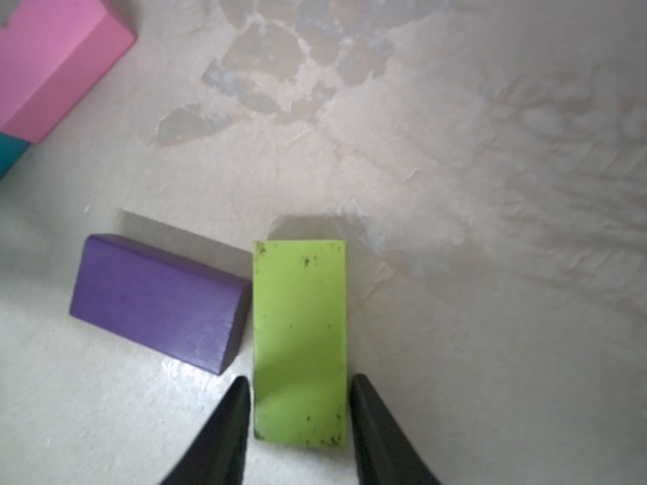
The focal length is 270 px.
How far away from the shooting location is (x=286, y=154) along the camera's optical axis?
101 millimetres

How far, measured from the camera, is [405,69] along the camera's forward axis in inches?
3.89

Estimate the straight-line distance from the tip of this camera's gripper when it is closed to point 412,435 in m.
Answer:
0.042

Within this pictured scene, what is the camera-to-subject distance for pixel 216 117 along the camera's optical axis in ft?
0.335

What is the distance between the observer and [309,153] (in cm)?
10.1

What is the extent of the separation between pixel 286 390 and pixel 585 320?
3.96 inches

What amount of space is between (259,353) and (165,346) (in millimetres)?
34

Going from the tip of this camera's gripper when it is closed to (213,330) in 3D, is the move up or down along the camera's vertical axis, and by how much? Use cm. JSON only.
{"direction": "up", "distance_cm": 2.2}

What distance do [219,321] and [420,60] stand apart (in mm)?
109

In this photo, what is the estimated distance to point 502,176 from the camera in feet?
0.322

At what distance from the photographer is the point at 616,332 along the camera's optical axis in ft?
0.321

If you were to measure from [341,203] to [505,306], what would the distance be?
6.5 centimetres

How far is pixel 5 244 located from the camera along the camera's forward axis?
0.107 m

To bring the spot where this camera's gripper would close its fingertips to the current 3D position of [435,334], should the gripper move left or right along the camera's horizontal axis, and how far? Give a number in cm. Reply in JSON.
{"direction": "right", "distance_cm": 4.7}

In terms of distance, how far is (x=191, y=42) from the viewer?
0.102m

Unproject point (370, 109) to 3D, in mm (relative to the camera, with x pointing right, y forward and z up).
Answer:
(16, 99, 45)

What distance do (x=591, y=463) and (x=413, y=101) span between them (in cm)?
12.8

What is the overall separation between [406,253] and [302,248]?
0.127 ft

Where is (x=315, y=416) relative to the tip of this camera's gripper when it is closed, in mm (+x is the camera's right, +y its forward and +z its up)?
(5, -9, -1)

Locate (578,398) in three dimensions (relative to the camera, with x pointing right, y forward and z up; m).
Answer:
(0.084, 0.099, -0.048)

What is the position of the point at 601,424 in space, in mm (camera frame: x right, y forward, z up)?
(91, 98, -56)

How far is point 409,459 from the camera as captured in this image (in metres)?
0.064
